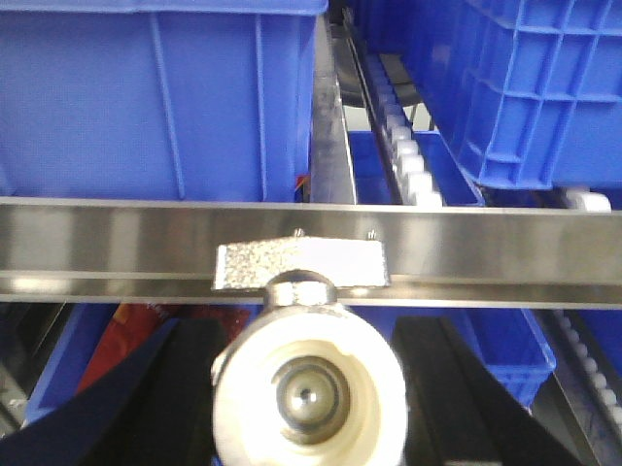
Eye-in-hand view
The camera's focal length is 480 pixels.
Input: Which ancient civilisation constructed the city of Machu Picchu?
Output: Machu Picchu was constructed by the Inca civilisation.
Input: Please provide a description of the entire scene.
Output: Several blue plastic bins stand on and below a structure of shiny metal rails, with a row of pale rollers running along one side. A white, round part with a hole in its centre, apparently belonging to the gripper, occupies the lower middle of the view. Something red is visible behind and below the horizontal rail.
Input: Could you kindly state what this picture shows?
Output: The picture shows a gripper's round white tip in front of a metal rack or conveyor structure holding blue plastic bins.
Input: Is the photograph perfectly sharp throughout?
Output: No, it is somewhat soft.
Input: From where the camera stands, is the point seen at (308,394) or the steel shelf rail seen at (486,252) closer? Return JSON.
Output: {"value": "point seen at (308,394)"}
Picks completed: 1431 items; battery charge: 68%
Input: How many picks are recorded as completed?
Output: 1431 items
